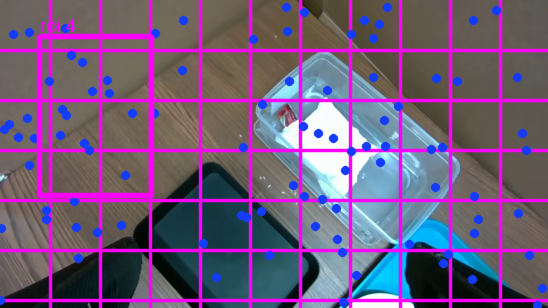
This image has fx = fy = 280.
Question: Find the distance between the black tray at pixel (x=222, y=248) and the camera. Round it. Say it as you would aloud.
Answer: Nineteen inches.

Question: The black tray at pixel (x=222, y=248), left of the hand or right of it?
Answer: Left.

